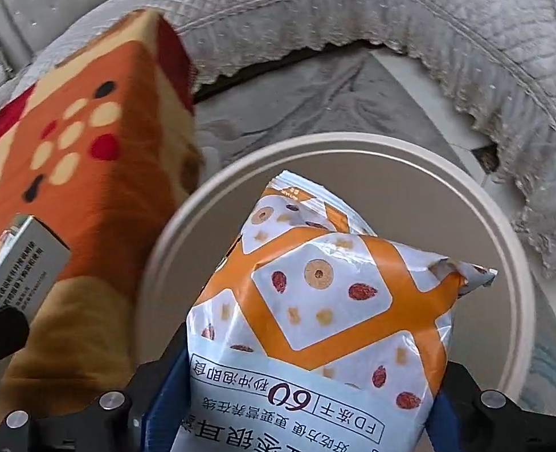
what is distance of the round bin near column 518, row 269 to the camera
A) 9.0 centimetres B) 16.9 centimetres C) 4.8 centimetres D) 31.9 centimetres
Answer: B)
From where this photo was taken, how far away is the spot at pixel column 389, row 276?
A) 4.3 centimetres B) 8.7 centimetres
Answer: B)
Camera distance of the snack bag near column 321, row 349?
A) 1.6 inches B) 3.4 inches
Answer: B)
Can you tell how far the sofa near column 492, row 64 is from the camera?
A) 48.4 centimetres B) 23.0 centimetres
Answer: A)
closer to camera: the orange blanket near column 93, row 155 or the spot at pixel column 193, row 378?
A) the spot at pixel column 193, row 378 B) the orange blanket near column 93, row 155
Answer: A)
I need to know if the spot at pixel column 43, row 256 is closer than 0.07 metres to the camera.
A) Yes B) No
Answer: B)
